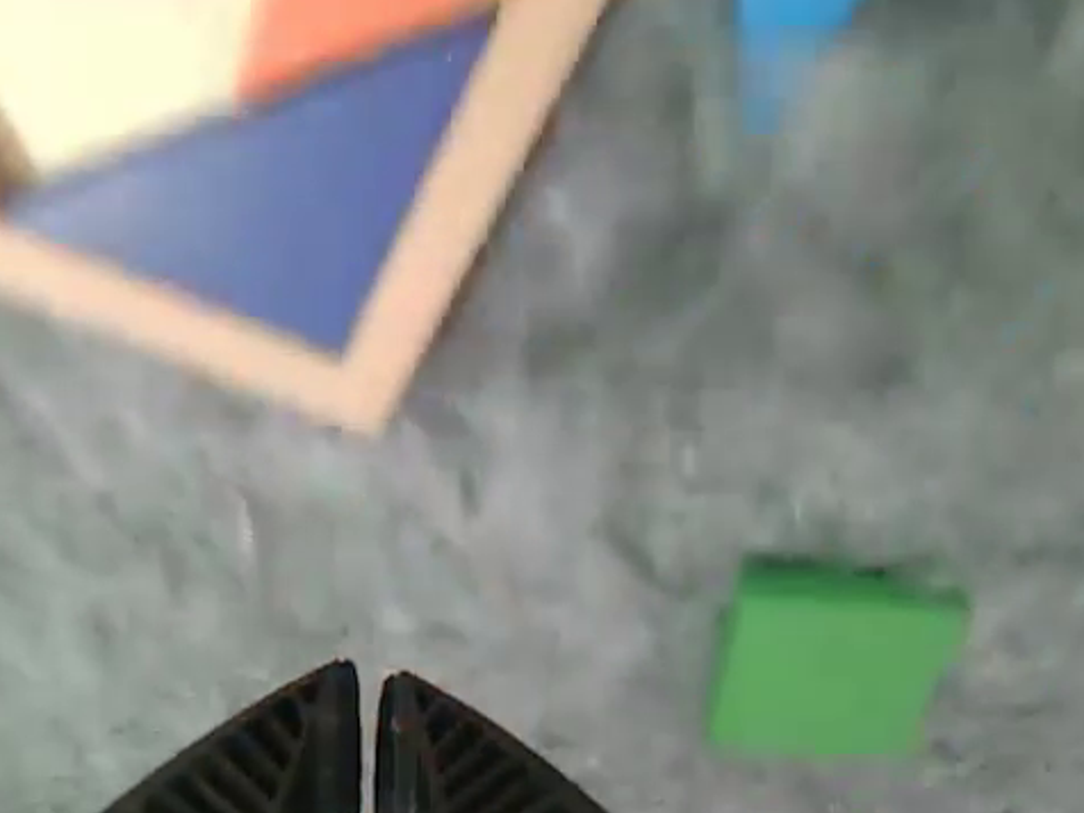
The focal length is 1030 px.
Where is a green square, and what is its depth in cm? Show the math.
Pixel: (836, 654)
Endpoints: (719, 648), (937, 680)
Span in pixels = √((937 − 719)² + (680 − 648)²) = 220 px
Actual span ≈ 3.7 cm
Depth = focal length × actual span ÷ span in pixels = 1030 × 3.7 ÷ 220 = 17.3 cm
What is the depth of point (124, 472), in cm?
17.3
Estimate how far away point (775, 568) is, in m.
0.174
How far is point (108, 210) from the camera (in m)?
0.137
